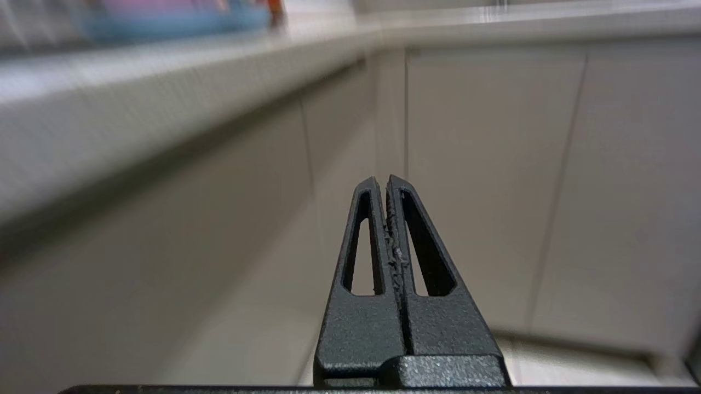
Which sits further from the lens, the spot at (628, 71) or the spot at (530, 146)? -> It's the spot at (530, 146).
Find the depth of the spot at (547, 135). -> Close to 71.4 centimetres.
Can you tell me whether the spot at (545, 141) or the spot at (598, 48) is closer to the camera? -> The spot at (598, 48), it seems.
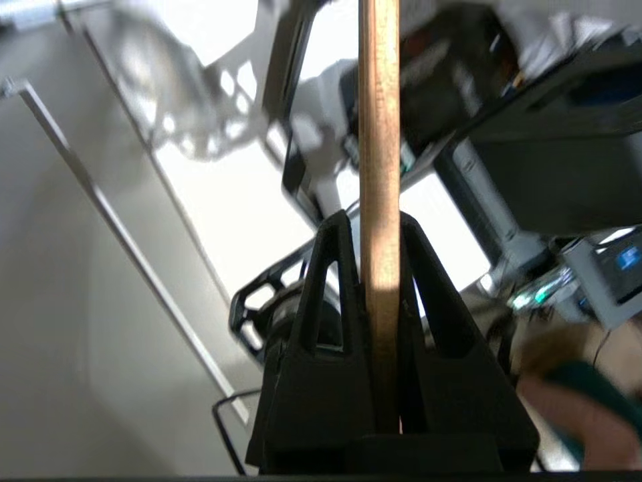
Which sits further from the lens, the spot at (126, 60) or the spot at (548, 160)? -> It's the spot at (126, 60).
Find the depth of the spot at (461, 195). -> Close to 44.6 centimetres.
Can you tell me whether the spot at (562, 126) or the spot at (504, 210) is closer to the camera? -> The spot at (562, 126), it seems.
